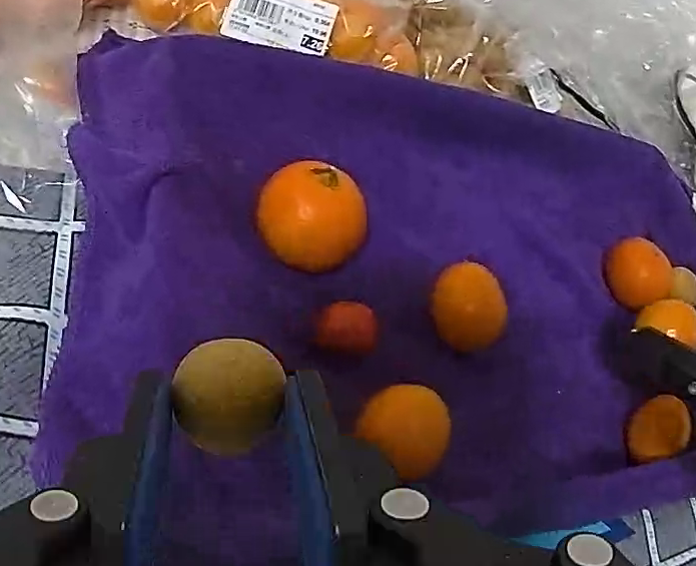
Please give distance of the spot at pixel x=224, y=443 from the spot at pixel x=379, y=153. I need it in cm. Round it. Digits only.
21
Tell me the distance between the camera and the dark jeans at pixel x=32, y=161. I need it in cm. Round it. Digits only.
not in the image
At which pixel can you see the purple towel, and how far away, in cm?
x=487, y=136, 33 cm
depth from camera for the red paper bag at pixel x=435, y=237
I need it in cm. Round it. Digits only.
red paper bag not visible
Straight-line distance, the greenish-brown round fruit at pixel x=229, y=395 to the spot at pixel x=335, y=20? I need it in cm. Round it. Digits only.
26
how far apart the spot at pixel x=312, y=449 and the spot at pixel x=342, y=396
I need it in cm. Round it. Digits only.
13
